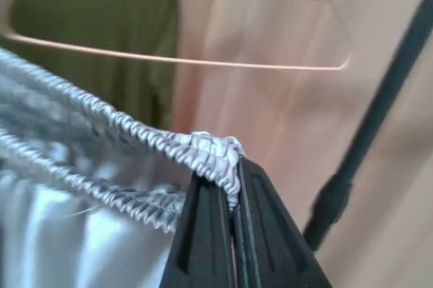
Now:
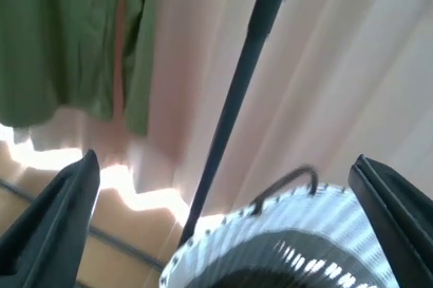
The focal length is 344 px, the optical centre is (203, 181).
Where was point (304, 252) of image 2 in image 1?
out of view
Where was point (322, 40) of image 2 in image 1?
[350, 217]
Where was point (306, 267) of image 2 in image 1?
out of view
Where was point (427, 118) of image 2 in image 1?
out of view
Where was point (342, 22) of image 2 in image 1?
[368, 205]
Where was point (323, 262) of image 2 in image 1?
out of view
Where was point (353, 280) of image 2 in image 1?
out of view
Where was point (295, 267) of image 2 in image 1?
out of view
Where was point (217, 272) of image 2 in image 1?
out of view
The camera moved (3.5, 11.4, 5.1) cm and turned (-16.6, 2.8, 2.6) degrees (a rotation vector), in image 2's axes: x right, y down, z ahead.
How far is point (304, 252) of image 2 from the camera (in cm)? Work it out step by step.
Same point in image 1: out of view, so can't triangulate
Depth by eye ≈ 72.6 cm
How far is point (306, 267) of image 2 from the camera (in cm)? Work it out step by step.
Same point in image 1: out of view, so can't triangulate
Depth by eye ≈ 74.7 cm
